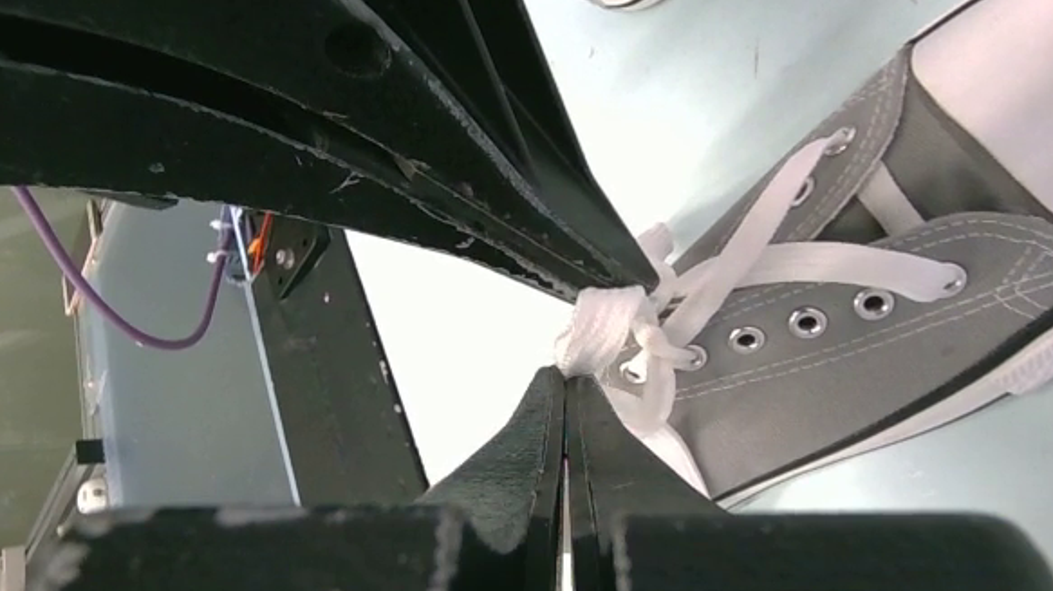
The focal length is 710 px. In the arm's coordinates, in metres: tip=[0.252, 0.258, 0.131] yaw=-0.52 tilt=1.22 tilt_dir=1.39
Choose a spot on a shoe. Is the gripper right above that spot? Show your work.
Shoe: at (934, 255)
Going straight down, the gripper lands at: (733, 395)
Offset right in the picture ≈ 0.057 m
Offset up in the picture ≈ 0.030 m
Picture right, in the arm's axes = (cos(yaw), sin(yaw)) = (cos(-0.52), sin(-0.52)) = (0.868, -0.497)
Picture up, in the arm's axes = (-sin(yaw), cos(yaw)) = (0.497, 0.868)
Move = offset right · picture right + offset up · picture up = 0.057 · (0.868, -0.497) + 0.030 · (0.497, 0.868) = (0.064, -0.002) m
Target = tip + move = (0.252, 0.258) + (0.064, -0.002) = (0.316, 0.256) m
Distance to move = √(0.064² + (-0.002)²) = 0.064 m
Lined up (within 0.02 m)? 0.064 ≥ 0.02, so no
